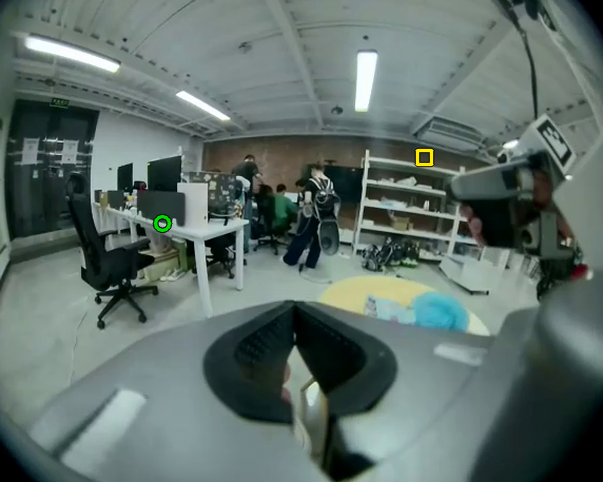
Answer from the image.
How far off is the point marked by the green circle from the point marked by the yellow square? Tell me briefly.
Somewhere around 4.64 meters.
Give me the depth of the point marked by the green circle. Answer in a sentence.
The point marked by the green circle sits about 1.00 meters away.
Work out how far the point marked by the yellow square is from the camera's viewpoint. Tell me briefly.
2.81 meters from the camera.
